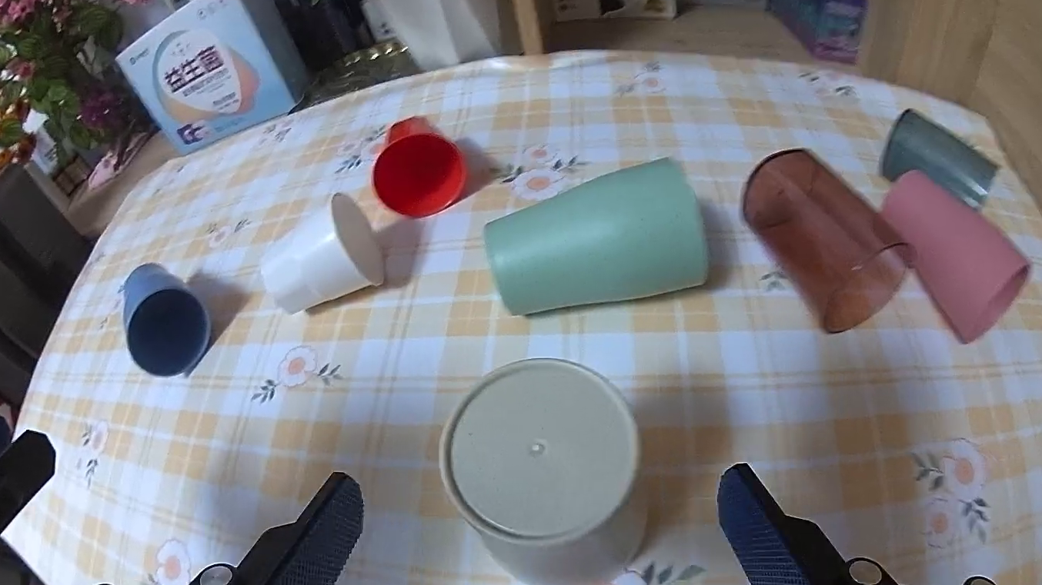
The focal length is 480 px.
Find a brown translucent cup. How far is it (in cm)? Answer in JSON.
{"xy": [836, 248], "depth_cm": 19.7}
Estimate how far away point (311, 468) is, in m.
0.241
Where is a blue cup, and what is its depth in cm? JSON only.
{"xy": [165, 317], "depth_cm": 29.6}
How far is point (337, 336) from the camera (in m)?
0.286
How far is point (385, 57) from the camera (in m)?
0.586
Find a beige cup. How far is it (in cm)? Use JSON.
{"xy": [541, 450], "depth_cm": 12.2}
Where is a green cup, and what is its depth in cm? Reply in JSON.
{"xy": [626, 234], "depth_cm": 21.7}
